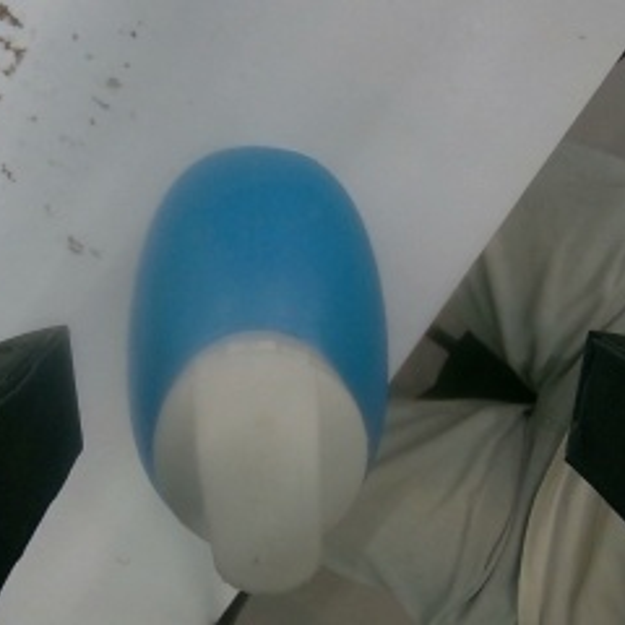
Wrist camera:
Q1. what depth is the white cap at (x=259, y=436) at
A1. About 3.1 inches

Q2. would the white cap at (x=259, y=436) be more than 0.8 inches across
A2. Yes

